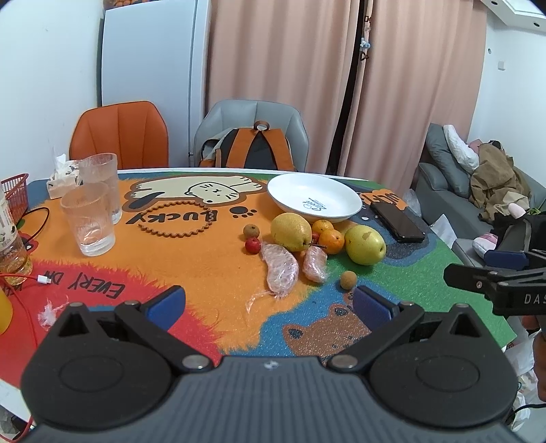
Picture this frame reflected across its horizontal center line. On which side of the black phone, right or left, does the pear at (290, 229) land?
left
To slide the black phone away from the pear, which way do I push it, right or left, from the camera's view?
right
